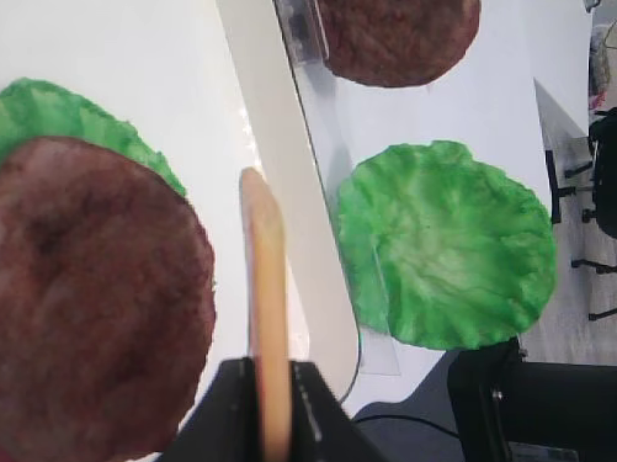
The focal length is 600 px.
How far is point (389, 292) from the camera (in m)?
0.336
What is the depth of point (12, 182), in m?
0.146
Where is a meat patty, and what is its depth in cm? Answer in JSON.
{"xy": [69, 297], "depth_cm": 15.7}
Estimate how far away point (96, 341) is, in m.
0.162
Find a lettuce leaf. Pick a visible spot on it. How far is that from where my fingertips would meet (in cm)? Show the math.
Where the fingertips would meet: pixel (269, 386), depth ≈ 12.1 cm
Lettuce leaf: pixel (447, 243), depth ≈ 31.3 cm
Forward = object depth - fingertip depth = 31.3 - 12.1 = 19.2 cm
Right of the fingertips ≈ 9.4 cm
Down from the fingertips ≈ -3.0 cm
Total distance = sqrt(forward^2 + right^2 + down^2) = sqrt(19.2^2 + 9.4^2 + (-3.0)^2) = 21.6 cm
